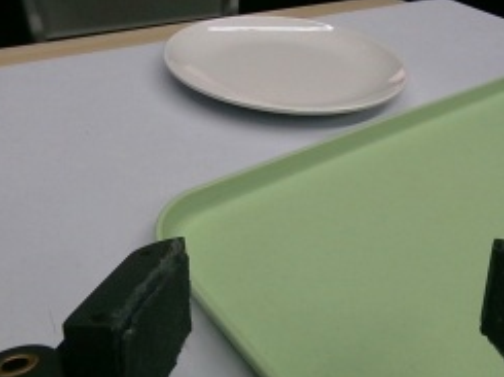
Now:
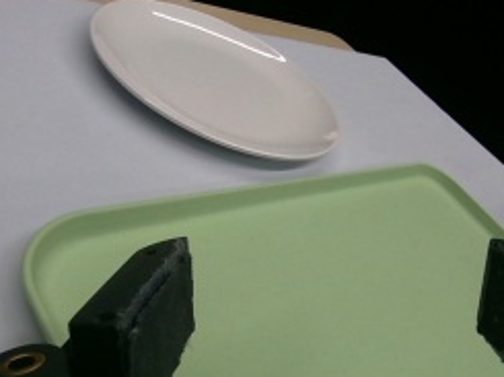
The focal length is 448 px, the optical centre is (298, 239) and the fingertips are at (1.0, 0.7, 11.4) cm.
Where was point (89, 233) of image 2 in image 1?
[200, 209]
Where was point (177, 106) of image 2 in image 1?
[250, 95]
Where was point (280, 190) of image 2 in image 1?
[358, 137]
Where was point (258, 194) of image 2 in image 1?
[338, 143]
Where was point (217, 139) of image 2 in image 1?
[290, 110]
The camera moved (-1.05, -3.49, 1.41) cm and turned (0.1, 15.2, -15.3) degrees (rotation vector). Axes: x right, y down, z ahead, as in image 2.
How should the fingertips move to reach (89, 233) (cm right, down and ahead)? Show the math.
Match in image 1: (200, 209)
Lens distortion: small
Corrected for the turn = (200, 209) rotated by (-0.1, -15.2, 15.3) degrees = (79, 163)
Parallax in y = 163 − 233 = -70 px
Pixels from centre = 163 − 239 = -76 px
Depth = (focal length × move down − pixels from centre × move ahead) ÷ parallax = (448 × (-3.49) − (-76) × 1.41) ÷ (-70) = (-1563.52 − (-107.16)) ÷ (-70) = -1456.36 ÷ (-70) = 20.8 cm
Right of the camera = (x − centre x) × depth ÷ focal length = (89 − 298) × 20.8 ÷ 448 = -9.7 cm
Down from the camera = (y − centre y) × depth ÷ focal length = (233 − 239) × 20.8 ÷ 448 = -0.3 cm
Offset = (right, down, depth) − fingertips = (-9.7, -0.3, 20.8) − (1.0, 0.7, 11.4) = (-10.7, -1.0, 9.4) cm
Between the fingers? no
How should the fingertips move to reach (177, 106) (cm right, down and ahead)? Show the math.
Match in image 1: (250, 95)
Lens distortion: small
Corrected for the turn = (250, 95) rotated by (-0.1, -15.2, 15.3) degrees = (168, 64)
Parallax in y = 64 − 106 = -42 px
Pixels from centre = 64 − 239 = -175 px
Depth = (focal length × move down − pixels from centre × move ahead) ÷ parallax = (448 × (-3.49) − (-175) × 1.41) ÷ (-42) = (-1563.52 − (-246.75)) ÷ (-42) = -1316.77 ÷ (-42) = 31.4 cm
Right of the camera = (x − centre x) × depth ÷ focal length = (177 − 298) × 31.4 ÷ 448 = -8.5 cm
Down from the camera = (y − centre y) × depth ÷ focal length = (106 − 239) × 31.4 ÷ 448 = -9.3 cm
Offset = (right, down, depth) − fingertips = (-8.5, -9.3, 31.4) − (1.0, 0.7, 11.4) = (-9.5, -10.0, 20.0) cm
Between the fingers? no
